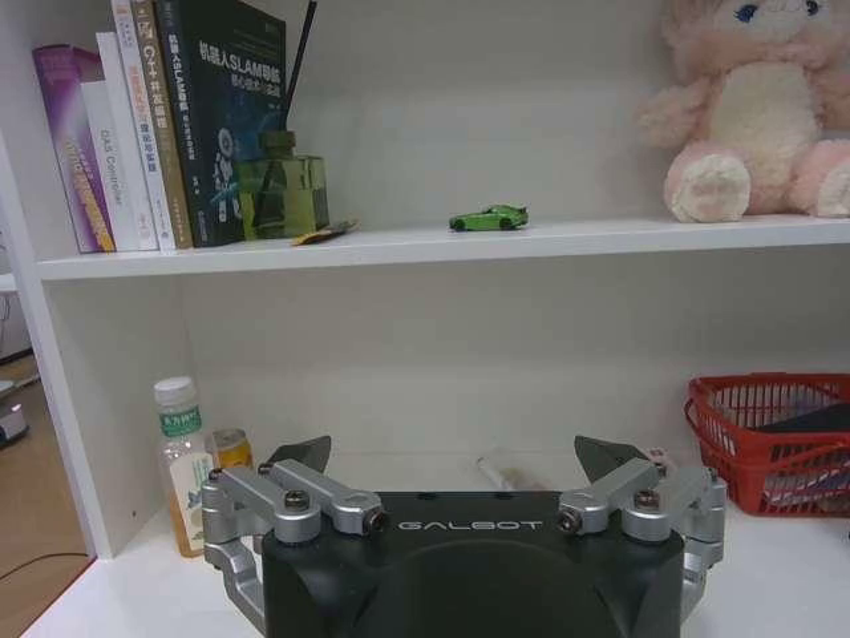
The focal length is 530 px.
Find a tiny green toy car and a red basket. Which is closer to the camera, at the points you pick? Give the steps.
Tiny green toy car: pixel (500, 218), depth ≈ 52.4 cm
Red basket: pixel (780, 475), depth ≈ 58.1 cm
Depths: 52.4 < 58.1
Closer: tiny green toy car
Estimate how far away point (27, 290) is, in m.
0.515
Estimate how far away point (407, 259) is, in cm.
47.9
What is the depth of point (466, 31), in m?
0.636
